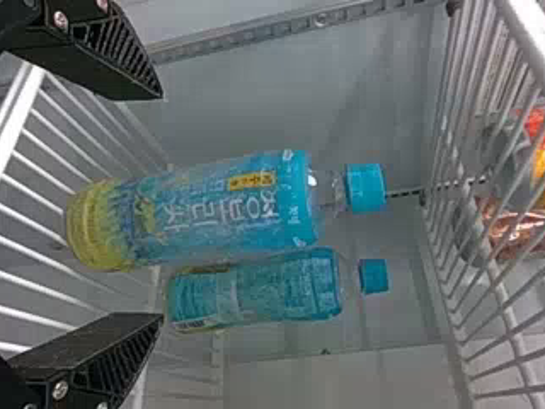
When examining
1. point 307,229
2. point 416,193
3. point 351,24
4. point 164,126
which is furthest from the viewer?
point 416,193

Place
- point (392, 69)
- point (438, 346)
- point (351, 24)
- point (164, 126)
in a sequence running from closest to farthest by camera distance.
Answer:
point (351, 24) < point (392, 69) < point (164, 126) < point (438, 346)

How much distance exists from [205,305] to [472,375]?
11.17 inches

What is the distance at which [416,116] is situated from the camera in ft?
1.191

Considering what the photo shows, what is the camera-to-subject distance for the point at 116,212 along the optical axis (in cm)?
24.0

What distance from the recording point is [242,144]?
397 mm

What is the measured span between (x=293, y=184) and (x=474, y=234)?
170 mm

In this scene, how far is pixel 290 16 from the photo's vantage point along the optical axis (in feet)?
0.890

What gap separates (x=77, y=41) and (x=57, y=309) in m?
0.593

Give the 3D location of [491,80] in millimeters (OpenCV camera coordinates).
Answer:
(138, -78, 222)

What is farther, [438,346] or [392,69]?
[438,346]

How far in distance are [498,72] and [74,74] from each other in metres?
0.208

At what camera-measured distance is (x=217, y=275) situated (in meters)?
0.342

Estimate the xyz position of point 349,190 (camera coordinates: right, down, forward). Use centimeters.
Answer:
(4.8, -0.9, 22.5)

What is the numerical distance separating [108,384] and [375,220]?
1.410 feet

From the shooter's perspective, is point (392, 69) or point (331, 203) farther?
point (392, 69)

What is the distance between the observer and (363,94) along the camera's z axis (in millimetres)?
338

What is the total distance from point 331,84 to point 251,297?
7.94 inches

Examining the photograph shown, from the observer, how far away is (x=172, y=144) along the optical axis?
39.2 cm

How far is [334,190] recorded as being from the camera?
0.235 meters

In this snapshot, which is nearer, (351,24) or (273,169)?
(273,169)

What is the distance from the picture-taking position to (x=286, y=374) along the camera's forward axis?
434 millimetres

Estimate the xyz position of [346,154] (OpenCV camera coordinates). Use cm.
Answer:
(8.5, -5.7, 41.7)
